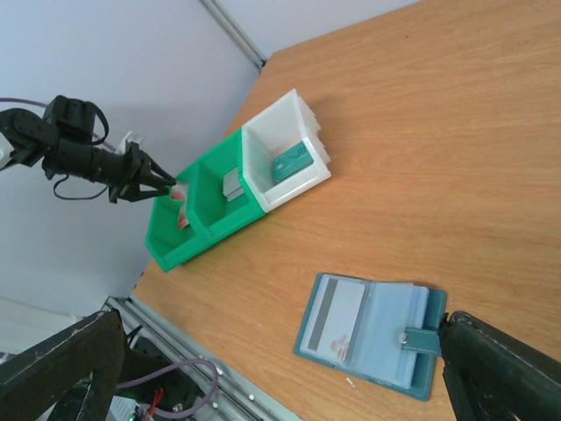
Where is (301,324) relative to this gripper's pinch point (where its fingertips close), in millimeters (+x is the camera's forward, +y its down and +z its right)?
(331, 110, 28)

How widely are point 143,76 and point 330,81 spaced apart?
1.378 feet

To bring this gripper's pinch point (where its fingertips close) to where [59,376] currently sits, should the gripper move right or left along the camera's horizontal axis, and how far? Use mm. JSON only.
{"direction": "left", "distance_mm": 45}

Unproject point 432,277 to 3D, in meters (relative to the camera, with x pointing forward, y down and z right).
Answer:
(0.356, 0.072, 0.161)

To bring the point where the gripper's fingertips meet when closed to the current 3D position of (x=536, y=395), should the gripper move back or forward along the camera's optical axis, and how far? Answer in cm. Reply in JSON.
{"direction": "back", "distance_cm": 3.6}

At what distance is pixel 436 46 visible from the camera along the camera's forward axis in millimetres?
534

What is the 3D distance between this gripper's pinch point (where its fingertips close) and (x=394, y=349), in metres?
0.270

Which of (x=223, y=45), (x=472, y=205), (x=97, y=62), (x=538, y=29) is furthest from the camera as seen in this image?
(x=223, y=45)

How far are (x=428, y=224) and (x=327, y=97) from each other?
35.3 centimetres

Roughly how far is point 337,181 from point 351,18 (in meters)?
0.429

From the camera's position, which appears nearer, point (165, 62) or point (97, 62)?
point (97, 62)

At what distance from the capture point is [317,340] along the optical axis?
0.387 meters

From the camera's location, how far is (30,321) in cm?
40.5

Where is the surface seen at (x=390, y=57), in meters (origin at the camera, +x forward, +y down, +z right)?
(0.594, -0.261, 0.195)

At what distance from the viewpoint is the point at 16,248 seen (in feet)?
2.126

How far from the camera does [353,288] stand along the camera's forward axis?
0.394 meters

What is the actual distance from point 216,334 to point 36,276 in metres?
0.426

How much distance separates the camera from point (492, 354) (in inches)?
2.78

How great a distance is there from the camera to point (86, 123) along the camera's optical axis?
554mm

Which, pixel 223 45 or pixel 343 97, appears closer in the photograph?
pixel 343 97

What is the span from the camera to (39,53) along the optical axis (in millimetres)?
638

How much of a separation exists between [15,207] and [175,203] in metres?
0.290

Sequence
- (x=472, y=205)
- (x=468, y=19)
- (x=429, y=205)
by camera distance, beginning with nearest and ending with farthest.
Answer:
(x=472, y=205) < (x=429, y=205) < (x=468, y=19)

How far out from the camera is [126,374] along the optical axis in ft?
1.520

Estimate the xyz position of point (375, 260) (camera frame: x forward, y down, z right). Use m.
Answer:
(0.409, 0.062, 0.116)

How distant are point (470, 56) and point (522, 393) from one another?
1.758 feet
